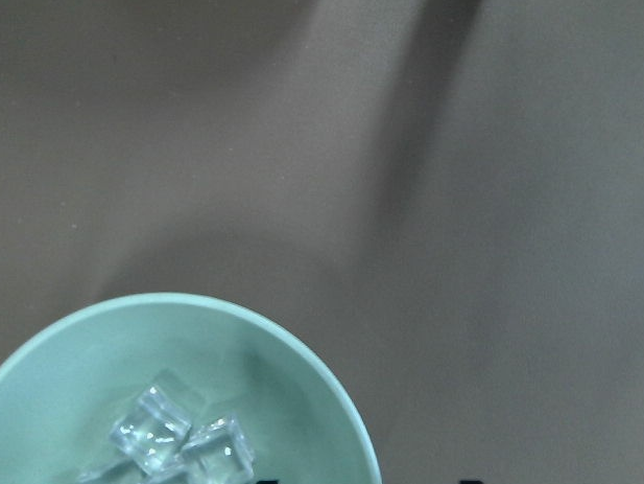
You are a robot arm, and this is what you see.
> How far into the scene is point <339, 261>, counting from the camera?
roughly 204 millimeters
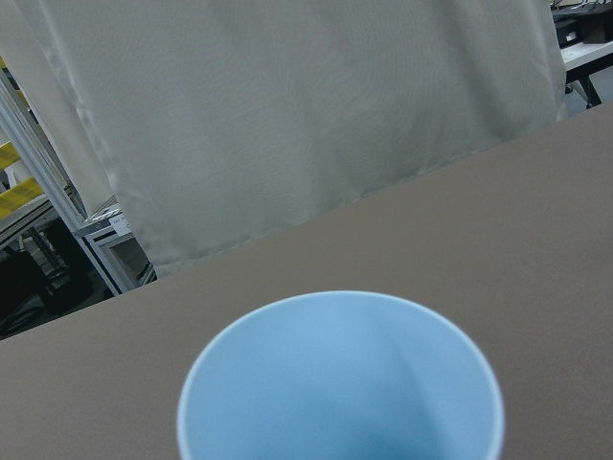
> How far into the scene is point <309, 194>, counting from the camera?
roughly 1061 millimeters
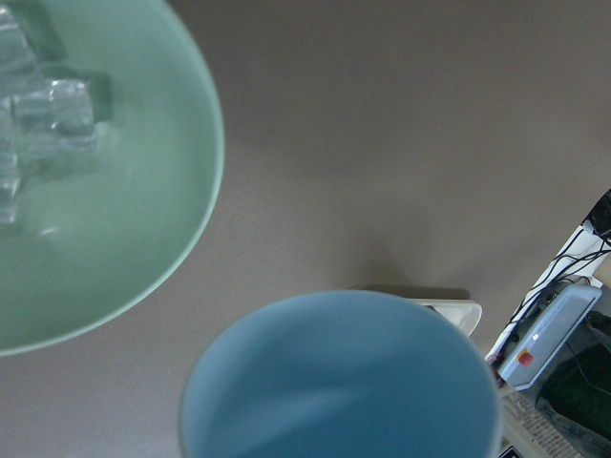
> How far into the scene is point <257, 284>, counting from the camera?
roughly 285 millimeters
